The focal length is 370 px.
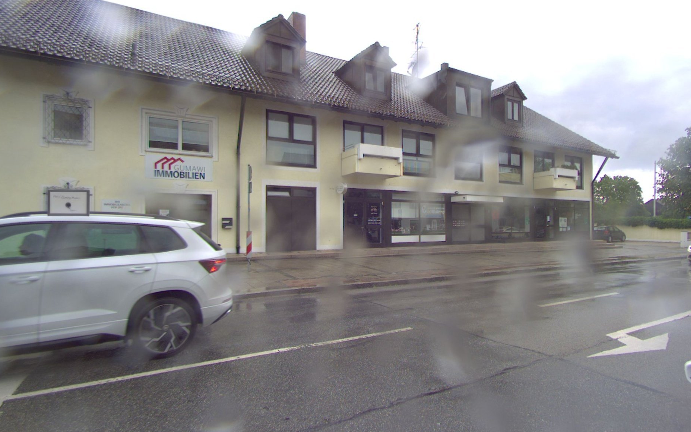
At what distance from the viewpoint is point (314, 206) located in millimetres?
15637

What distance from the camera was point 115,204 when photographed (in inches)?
478

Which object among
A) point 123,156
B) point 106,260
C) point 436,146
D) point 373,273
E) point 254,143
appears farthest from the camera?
point 436,146

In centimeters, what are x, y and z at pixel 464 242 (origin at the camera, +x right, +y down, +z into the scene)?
(614, 130, 1882)

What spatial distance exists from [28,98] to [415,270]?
500 inches

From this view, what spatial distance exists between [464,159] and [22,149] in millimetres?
19298

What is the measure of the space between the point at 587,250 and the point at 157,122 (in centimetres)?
2109

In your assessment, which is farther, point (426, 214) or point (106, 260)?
point (426, 214)

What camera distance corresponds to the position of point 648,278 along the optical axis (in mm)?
9826

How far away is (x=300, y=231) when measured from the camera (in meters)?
15.4

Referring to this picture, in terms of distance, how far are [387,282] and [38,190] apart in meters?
10.8

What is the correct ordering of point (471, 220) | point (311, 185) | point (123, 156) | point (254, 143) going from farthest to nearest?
point (471, 220), point (311, 185), point (254, 143), point (123, 156)

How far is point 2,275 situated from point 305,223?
39.7 feet

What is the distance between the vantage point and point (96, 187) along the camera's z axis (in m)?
11.9

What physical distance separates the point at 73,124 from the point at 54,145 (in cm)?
106

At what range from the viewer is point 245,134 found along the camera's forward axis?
14207 millimetres

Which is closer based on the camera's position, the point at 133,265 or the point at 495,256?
the point at 133,265

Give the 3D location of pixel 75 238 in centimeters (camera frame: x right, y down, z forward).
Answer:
(-281, 22, 383)

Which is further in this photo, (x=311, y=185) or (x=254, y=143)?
(x=311, y=185)

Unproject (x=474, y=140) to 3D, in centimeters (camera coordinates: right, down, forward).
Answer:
(737, -412, 2088)

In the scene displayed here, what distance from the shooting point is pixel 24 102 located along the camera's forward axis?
11051 mm

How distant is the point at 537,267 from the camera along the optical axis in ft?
41.5

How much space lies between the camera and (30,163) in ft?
36.5
